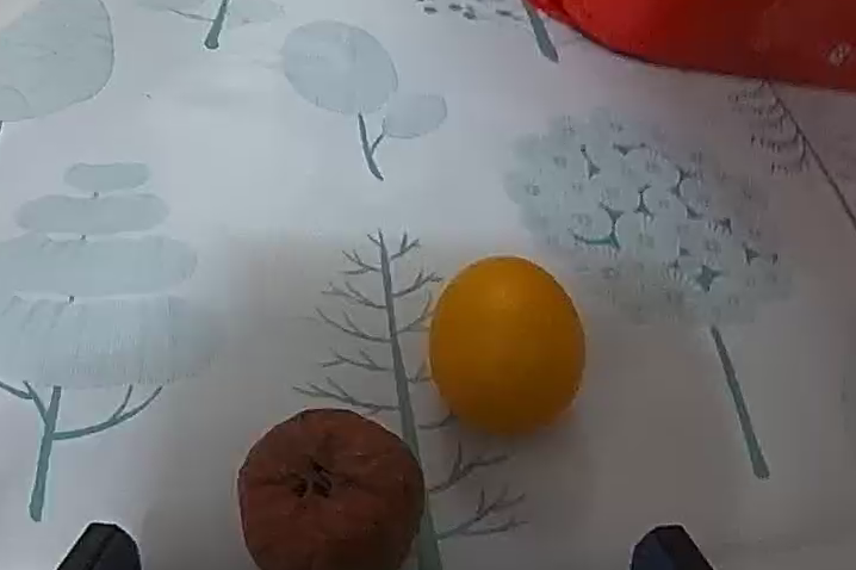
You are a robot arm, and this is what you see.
With left and right reversed by mistake, which of the small orange near (502, 338) or the dark brown wrinkled fruit near (330, 494) would be picked as 'the one on the left'?
Answer: the small orange
Viewing this image upside down (turned, not mirrored), which side of the small orange near (502, 338) is the dark brown wrinkled fruit near (330, 494) on, left or right?
Answer: right
Once the picture is rotated 180 degrees, which would have the larger top-origin y pixel value, the dark brown wrinkled fruit near (330, 494) or the small orange near (502, 338)?
Answer: the small orange
